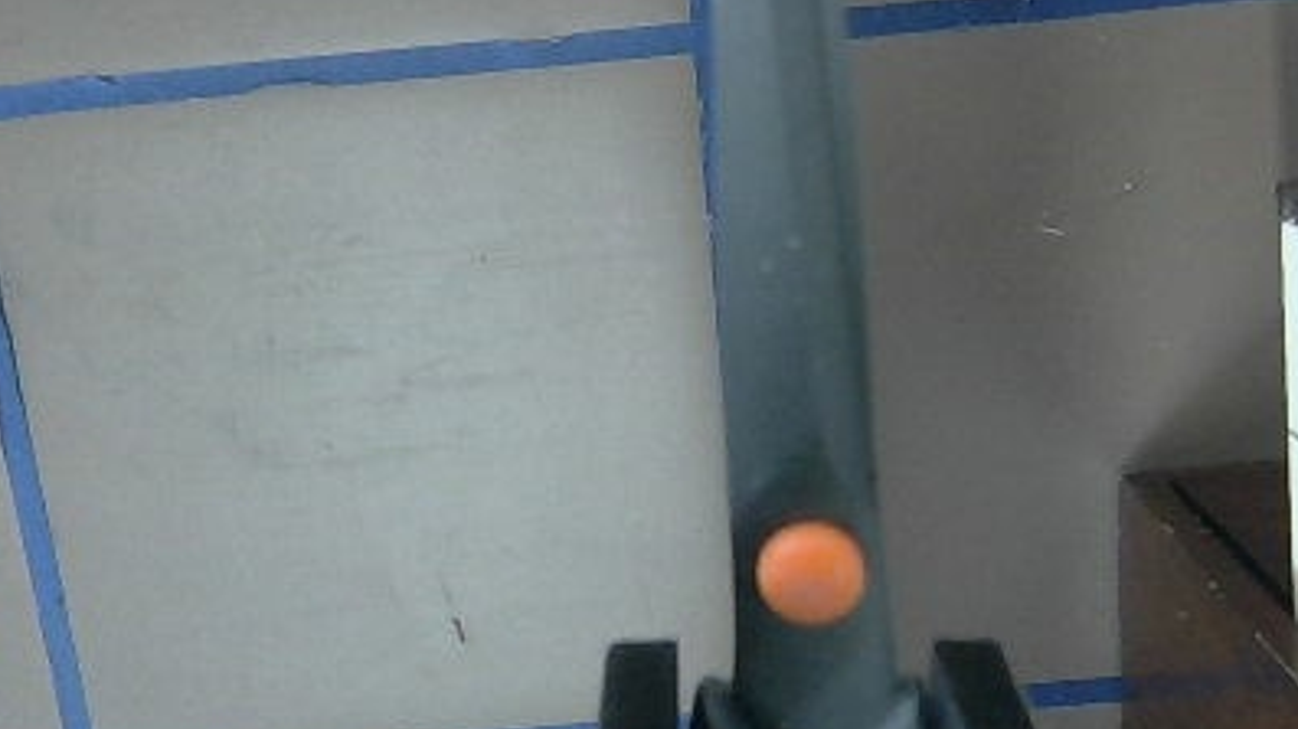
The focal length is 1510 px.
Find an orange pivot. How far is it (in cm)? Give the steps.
Position in the image: (812, 560)
Endpoints: (756, 573), (864, 573)
Span in pixels = 864 - 756 = 108 px
Actual span ≈ 1.0 cm
Depth = focal length * actual span / span in pixels = 1510 * 1.0 / 108 = 14.0 cm
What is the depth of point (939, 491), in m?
0.510
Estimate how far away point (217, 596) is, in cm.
51.9
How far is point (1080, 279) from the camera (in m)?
0.495
